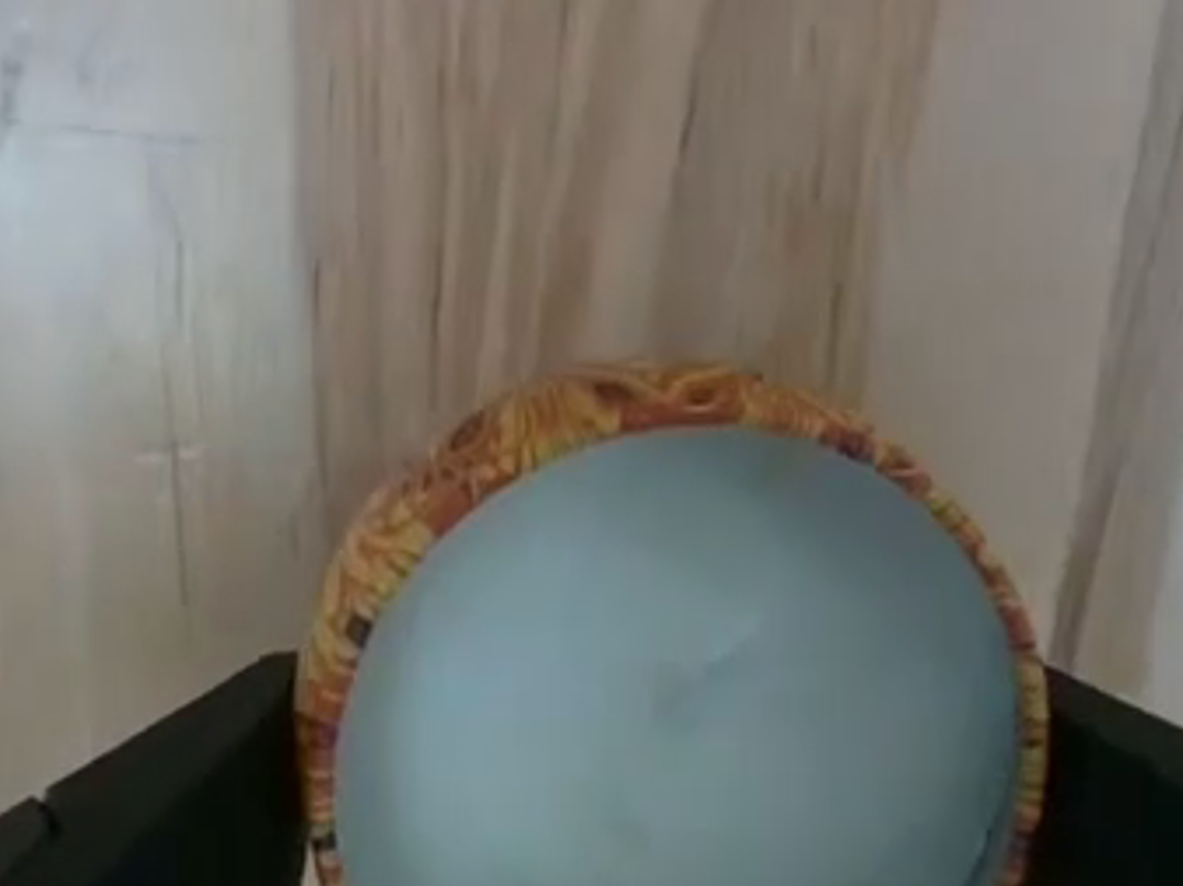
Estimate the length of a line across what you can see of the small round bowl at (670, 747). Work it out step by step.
Real size: about 5.9 cm
Edges: (302, 749), (1044, 749)
Apparent size = 1044 - 302 = 742 px
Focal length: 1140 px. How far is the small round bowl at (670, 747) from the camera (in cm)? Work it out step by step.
Depth = focal length * real size / apparent size = 1140 * 5.9 / 742 = 9.1 cm
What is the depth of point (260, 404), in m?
0.127
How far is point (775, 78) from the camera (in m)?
0.132
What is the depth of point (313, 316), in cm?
12.7
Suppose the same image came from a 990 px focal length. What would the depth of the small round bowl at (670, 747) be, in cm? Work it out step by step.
Depth = focal length * real size / apparent size = 990 * 5.9 / 742 = 7.9 cm
